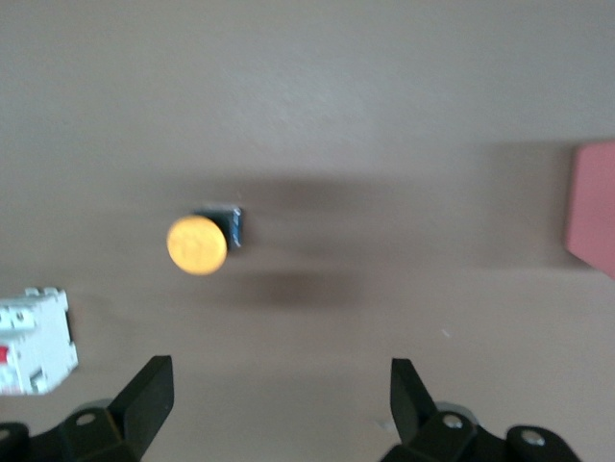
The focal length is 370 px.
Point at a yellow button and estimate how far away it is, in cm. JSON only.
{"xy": [195, 240], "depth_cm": 24.6}
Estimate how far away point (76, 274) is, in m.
0.33
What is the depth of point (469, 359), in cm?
35.4
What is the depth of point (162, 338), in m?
0.34
